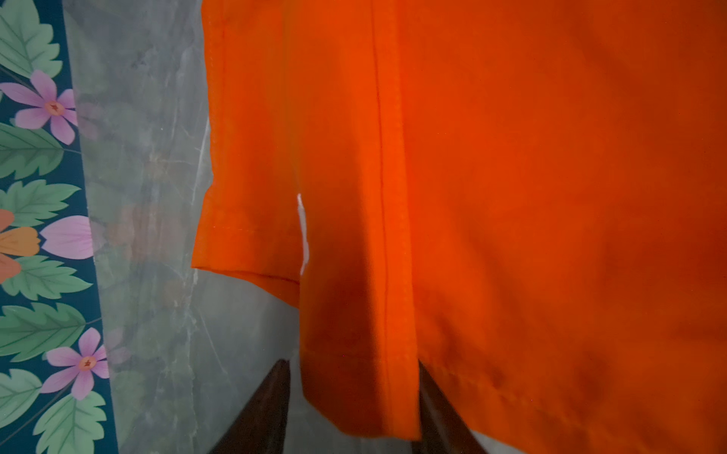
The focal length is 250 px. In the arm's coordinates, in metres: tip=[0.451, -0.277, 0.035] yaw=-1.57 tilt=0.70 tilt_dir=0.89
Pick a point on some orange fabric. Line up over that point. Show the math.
Orange fabric: pixel (496, 144)
Spot straight below the gripper: (346, 376)
Gap right in the picture: about 0.047 m
Gap up in the picture: about 0.074 m
Picture right, in the arm's axes = (cos(yaw), sin(yaw)) = (cos(-1.57), sin(-1.57)) = (0.001, -1.000)
Picture up, in the arm's axes = (-sin(yaw), cos(yaw)) = (1.000, 0.001)
Move = gap right * picture right + gap up * picture up = 0.047 * (0.001, -1.000) + 0.074 * (1.000, 0.001) = (0.074, -0.047) m
New position = tip + move = (0.451, -0.277) + (0.074, -0.047) = (0.525, -0.324) m
Length of the move = sqrt(0.074^2 + (-0.047)^2) = 0.088 m
Lined up to begin with (within 0.02 m)? 0.088 >= 0.02, so no
